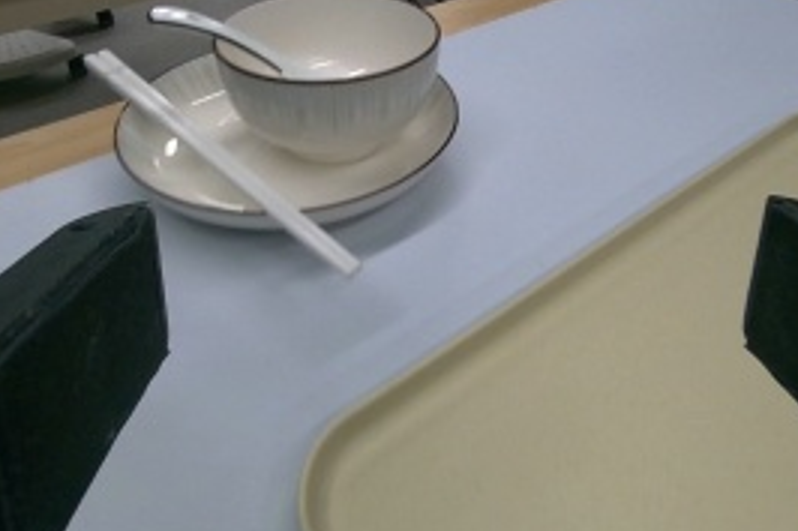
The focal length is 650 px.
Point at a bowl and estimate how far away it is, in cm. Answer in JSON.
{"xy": [331, 112], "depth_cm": 29.6}
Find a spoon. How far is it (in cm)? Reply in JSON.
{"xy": [163, 16], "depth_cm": 30.9}
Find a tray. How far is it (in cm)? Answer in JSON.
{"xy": [595, 427], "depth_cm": 22.6}
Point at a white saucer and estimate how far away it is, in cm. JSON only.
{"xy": [313, 181], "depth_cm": 33.8}
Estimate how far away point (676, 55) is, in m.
0.46
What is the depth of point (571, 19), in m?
0.52
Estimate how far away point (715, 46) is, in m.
0.47
